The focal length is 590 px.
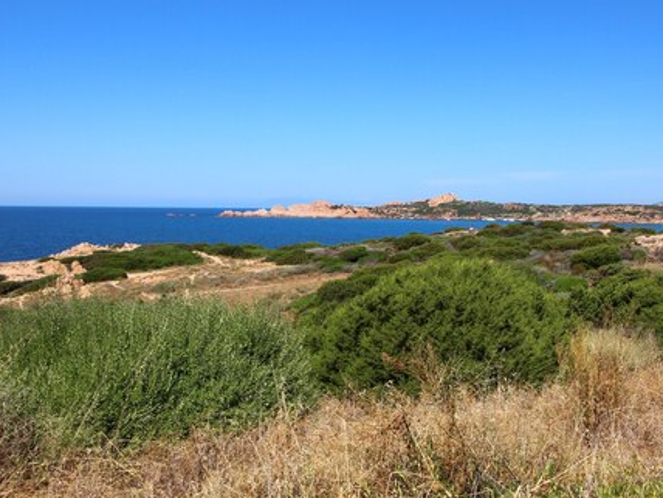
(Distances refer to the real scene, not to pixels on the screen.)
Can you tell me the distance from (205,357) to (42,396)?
1431 millimetres

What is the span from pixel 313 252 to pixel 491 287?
30.0m

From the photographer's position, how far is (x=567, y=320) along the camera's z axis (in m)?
7.84

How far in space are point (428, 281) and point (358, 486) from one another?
431 cm

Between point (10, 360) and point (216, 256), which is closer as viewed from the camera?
point (10, 360)

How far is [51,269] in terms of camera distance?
33025 mm

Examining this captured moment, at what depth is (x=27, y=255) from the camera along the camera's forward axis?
210 ft

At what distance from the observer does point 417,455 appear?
3687 millimetres

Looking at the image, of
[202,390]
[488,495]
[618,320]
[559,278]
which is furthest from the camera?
[559,278]

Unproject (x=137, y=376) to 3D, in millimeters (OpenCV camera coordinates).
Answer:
(-1682, 1105, 5303)

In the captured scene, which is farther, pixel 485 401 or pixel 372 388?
pixel 372 388

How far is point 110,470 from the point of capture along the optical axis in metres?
4.32

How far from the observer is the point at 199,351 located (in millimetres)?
6127

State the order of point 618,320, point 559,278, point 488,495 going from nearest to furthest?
point 488,495 < point 618,320 < point 559,278

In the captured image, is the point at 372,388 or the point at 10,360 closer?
the point at 10,360

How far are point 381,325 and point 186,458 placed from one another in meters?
3.10

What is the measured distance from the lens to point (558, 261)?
25.0 m

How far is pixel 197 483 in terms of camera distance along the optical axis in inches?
153

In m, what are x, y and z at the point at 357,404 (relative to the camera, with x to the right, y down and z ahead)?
(0.27, 1.61, 6.16)

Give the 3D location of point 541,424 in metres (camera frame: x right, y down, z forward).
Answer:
(1.58, 1.32, 4.38)

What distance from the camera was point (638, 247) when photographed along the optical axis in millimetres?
26096

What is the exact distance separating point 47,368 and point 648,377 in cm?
605

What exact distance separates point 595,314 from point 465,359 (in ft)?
21.2
